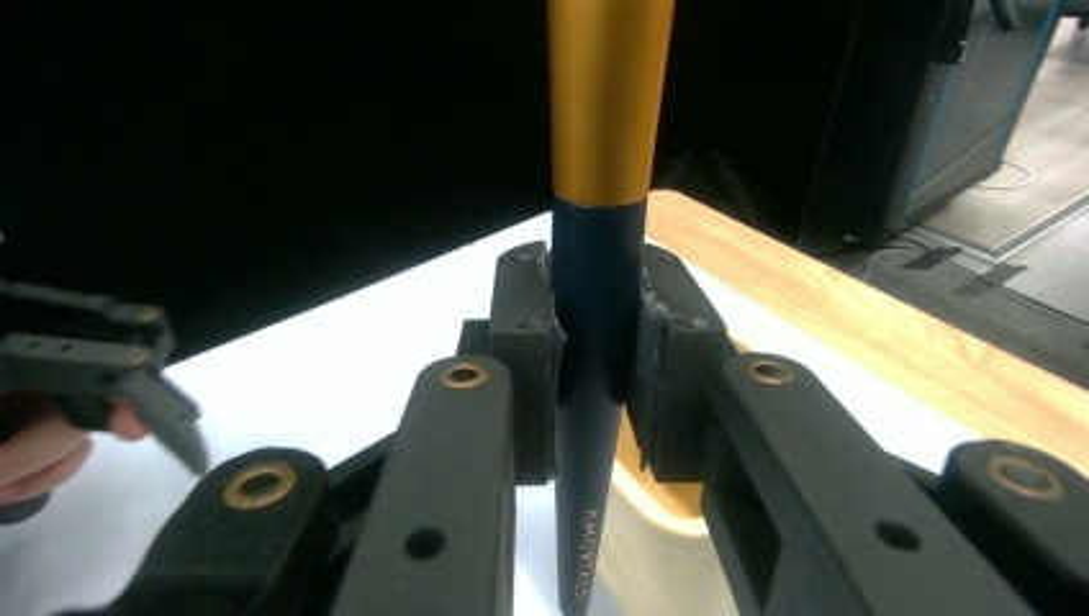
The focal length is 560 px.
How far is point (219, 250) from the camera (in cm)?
76.6
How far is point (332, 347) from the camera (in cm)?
42.5
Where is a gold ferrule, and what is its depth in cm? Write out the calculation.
Pixel: (607, 32)
Endpoints: (550, 103), (658, 103)
Apparent size = 658 − 550 = 108 px
Real size ≈ 1.4 cm
Depth = focal length × real size ÷ apparent size = 560 × 1.4 ÷ 108 = 7.3 cm
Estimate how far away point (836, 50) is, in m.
1.120
